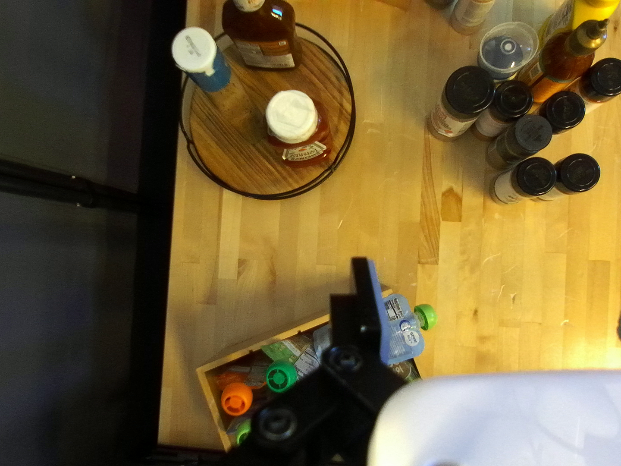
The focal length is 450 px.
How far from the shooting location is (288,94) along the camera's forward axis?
47.7cm

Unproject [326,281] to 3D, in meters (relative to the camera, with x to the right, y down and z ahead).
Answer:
(0.022, 0.069, 0.640)

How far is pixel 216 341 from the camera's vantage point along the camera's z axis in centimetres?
65.0

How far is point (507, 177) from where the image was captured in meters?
0.558

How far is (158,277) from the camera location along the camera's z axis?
90.6 centimetres

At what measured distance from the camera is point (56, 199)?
64.8cm

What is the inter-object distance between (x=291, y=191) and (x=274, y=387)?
268mm

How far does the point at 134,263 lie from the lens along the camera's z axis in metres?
0.858

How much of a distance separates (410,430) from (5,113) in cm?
66.3

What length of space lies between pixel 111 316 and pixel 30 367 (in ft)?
0.624

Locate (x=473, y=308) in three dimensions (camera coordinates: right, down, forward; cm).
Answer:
(22.4, 10.3, 61.8)

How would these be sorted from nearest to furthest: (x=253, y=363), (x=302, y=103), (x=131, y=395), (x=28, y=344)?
(x=302, y=103) < (x=253, y=363) < (x=28, y=344) < (x=131, y=395)

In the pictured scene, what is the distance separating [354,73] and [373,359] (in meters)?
0.605

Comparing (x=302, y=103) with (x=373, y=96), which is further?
(x=373, y=96)

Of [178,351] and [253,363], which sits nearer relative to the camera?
[253,363]

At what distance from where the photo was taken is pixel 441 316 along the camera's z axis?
622 millimetres

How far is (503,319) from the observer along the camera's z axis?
613 mm

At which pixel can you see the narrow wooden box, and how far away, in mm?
[250,349], 539 mm
